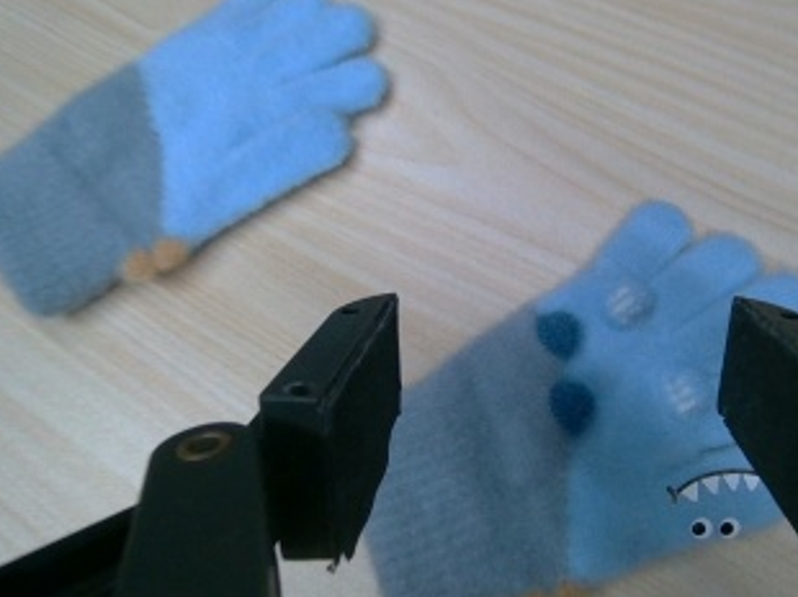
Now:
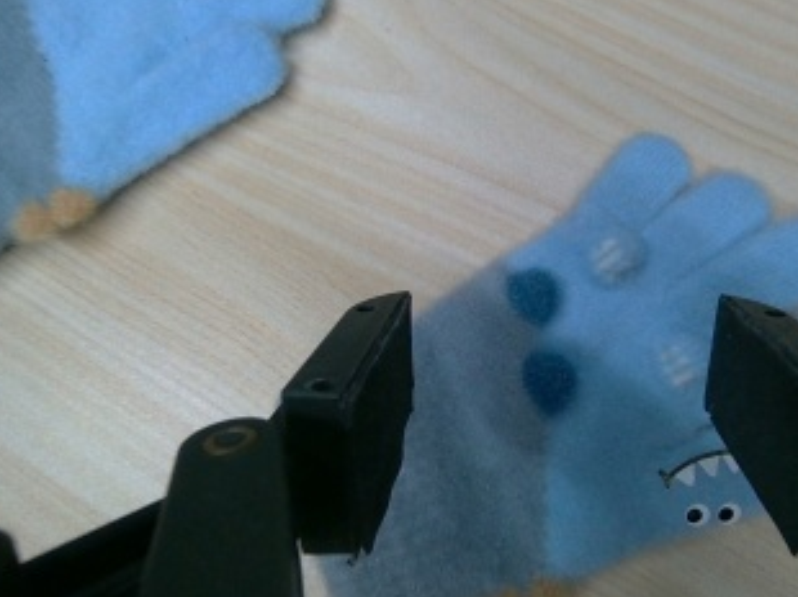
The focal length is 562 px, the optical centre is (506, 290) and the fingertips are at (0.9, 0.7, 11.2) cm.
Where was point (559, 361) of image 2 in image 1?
[580, 389]
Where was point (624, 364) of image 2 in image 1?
[636, 393]
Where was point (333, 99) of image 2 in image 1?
[389, 168]
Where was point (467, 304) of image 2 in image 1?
[501, 341]
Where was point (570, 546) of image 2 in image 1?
[589, 553]
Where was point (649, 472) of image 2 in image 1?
[659, 488]
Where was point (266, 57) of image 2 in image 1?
[335, 134]
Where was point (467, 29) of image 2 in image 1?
[502, 113]
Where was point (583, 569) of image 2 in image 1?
[601, 575]
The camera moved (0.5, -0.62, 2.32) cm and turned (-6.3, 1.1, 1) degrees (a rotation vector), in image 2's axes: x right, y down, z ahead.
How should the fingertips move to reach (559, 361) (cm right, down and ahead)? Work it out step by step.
Same point in image 1: (580, 389)
Lens distortion: small
Without the rotation = (580, 389) rotated by (6.3, -1.1, -1) degrees = (569, 325)
Parallax in y = 325 - 361 = -36 px
Pixels from centre = 325 - 290 = 35 px
Depth = (focal length × move down - pixels from centre × move ahead) / parallax = (562 × (-0.62) - 35 × 2.32) / (-36) = (-348.44 - 81.2) / (-36) = -429.64 / (-36) = 11.9 cm
Right of the camera = (x - centre x) × depth / focal length = (559 - 506) × 11.9 / 562 = 1.1 cm
Down from the camera = (y - centre y) × depth / focal length = (361 - 290) × 11.9 / 562 = 1.5 cm
Offset = (right, down, depth) - fingertips = (1.1, 1.5, 11.9) - (0.9, 0.7, 11.2) = (0.2, 0.8, 0.7) cm
Between the fingers? maybe
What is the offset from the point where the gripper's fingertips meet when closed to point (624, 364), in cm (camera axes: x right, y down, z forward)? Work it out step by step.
Same point in image 1: (636, 393)
Lens distortion: small
Without the rotation = (636, 393) rotated by (6.3, -1.1, -1) degrees = (624, 328)
Parallax in y = 328 - 364 = -36 px
Pixels from centre = 328 - 290 = 38 px
Depth = (focal length × move down - pixels from centre × move ahead) / parallax = (562 × (-0.62) - 38 × 2.32) / (-36) = (-348.44 - 88.16) / (-36) = -436.6 / (-36) = 12.1 cm
Right of the camera = (x - centre x) × depth / focal length = (624 - 506) × 12.1 / 562 = 2.5 cm
Down from the camera = (y - centre y) × depth / focal length = (364 - 290) × 12.1 / 562 = 1.6 cm
Offset = (right, down, depth) - fingertips = (2.5, 1.6, 12.1) - (0.9, 0.7, 11.2) = (1.6, 0.9, 0.9) cm
Between the fingers? maybe
